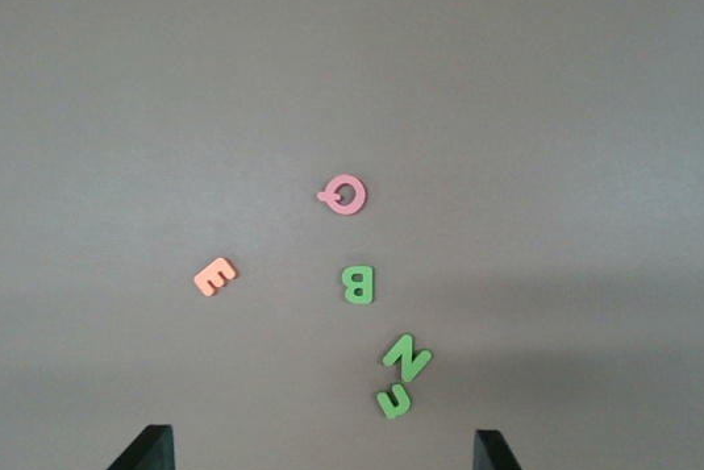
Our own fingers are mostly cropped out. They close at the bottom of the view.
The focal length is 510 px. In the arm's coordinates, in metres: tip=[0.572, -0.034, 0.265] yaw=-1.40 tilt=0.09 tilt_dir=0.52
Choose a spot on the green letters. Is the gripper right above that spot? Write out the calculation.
Green letters: pixel (407, 358)
Going straight down, the gripper lands at: (355, 333)
Gap right in the picture ~ 0.042 m
Gap up in the picture ~ -0.019 m
Picture right, in the arm's axes = (cos(yaw), sin(yaw)) = (cos(-1.40), sin(-1.40)) = (0.170, -0.985)
Picture up, in the arm's axes = (-sin(yaw), cos(yaw)) = (0.985, 0.170)
Move = gap right * picture right + gap up * picture up = 0.042 * (0.170, -0.985) + (-0.019) * (0.985, 0.170) = (-0.012, -0.045) m
New position = tip + move = (0.572, -0.034) + (-0.012, -0.045) = (0.560, -0.079) m
Length of the move = sqrt((-0.012)**2 + (-0.045)**2) = 0.047 m
Lined up (within 0.02 m)? 0.047 >= 0.02, so no
